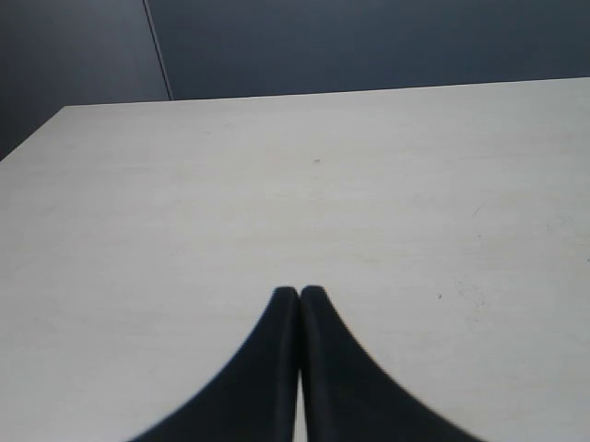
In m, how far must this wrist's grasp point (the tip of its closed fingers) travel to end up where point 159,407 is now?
0.216

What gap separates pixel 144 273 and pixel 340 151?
27.3 centimetres

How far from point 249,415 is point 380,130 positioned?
21.84 inches

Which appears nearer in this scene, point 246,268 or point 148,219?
point 246,268

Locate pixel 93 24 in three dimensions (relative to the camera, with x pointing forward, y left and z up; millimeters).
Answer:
(900, 392, 346)

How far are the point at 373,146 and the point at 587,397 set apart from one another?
345 mm

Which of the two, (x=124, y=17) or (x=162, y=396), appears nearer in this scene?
(x=162, y=396)

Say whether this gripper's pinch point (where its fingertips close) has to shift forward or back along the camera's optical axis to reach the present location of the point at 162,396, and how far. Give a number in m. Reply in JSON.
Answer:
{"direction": "forward", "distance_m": 0.178}

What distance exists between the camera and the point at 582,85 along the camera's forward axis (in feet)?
2.169

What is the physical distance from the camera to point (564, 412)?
0.269 metres

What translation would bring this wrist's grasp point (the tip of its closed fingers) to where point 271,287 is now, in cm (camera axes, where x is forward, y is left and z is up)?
(25.3, 2.0, -4.0)

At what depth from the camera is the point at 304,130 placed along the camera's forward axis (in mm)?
606

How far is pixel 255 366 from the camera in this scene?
0.079 meters

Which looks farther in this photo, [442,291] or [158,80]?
[158,80]

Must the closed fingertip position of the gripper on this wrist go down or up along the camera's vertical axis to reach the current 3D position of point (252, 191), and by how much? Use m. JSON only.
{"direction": "up", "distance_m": 0.041}

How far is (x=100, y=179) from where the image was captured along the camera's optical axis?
0.538 meters

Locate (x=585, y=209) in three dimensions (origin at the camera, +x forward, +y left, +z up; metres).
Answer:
(0.424, -0.271, -0.008)

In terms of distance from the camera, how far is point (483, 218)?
0.424 meters

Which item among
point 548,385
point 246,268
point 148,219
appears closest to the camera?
point 548,385

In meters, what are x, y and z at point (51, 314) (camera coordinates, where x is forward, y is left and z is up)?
(0.367, 0.194, -0.091)

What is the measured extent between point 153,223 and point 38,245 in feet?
0.355

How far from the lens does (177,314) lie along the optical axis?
1.165ft

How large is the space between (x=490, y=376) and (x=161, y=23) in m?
0.839

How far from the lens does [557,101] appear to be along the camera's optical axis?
619 millimetres

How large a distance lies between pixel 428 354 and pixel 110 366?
22.0 cm

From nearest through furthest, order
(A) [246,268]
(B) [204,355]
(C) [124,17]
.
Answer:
(B) [204,355] → (A) [246,268] → (C) [124,17]

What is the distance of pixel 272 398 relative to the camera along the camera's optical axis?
2.76 inches
